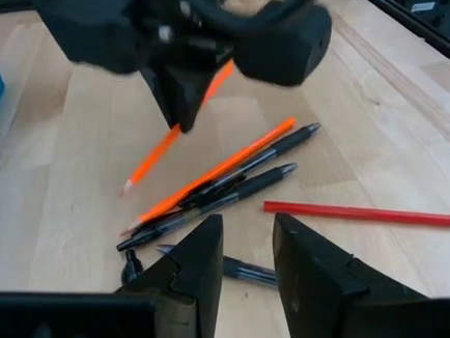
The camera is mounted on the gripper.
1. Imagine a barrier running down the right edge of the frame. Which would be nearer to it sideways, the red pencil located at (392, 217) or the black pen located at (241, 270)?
The red pencil
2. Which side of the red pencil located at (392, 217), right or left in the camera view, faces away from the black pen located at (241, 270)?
Right
